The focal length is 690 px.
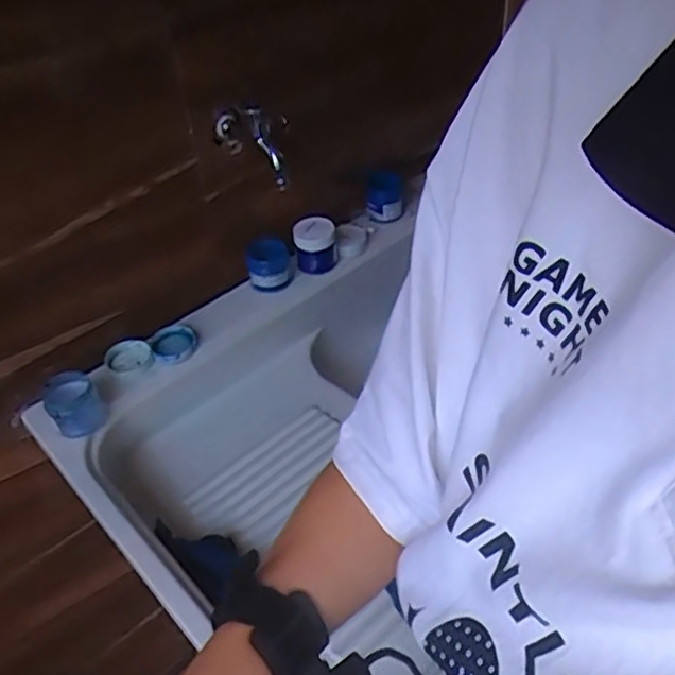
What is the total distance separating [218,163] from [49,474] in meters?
0.469

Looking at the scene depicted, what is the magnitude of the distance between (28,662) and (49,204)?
2.267 feet

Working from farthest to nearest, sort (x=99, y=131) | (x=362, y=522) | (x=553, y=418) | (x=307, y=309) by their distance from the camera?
1. (x=307, y=309)
2. (x=99, y=131)
3. (x=362, y=522)
4. (x=553, y=418)

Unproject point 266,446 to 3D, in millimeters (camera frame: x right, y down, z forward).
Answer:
(-88, 135, 857)

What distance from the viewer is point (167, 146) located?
105.5 cm

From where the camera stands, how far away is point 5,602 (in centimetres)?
95.4

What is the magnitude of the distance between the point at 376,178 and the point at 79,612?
2.795 ft

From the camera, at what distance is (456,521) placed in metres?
0.286

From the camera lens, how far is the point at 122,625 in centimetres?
119.1

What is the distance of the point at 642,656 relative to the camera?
0.208 meters

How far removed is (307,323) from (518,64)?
0.761 metres

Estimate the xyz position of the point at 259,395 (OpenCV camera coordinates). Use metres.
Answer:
(-0.110, 0.081, 0.967)

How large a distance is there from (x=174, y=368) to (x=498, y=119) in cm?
68.1

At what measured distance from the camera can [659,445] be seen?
0.678 feet

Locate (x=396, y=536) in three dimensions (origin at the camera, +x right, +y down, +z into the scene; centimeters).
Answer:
(3.2, 10.8, 37.2)

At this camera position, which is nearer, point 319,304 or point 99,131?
point 99,131

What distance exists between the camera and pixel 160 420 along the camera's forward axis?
34.65 inches

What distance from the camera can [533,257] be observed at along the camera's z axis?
25.1 cm

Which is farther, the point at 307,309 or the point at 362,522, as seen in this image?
the point at 307,309

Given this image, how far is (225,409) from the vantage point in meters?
0.939

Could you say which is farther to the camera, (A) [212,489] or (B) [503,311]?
(A) [212,489]

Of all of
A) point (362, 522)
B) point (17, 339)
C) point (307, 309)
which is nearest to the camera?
point (362, 522)

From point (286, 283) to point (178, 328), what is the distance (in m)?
0.164
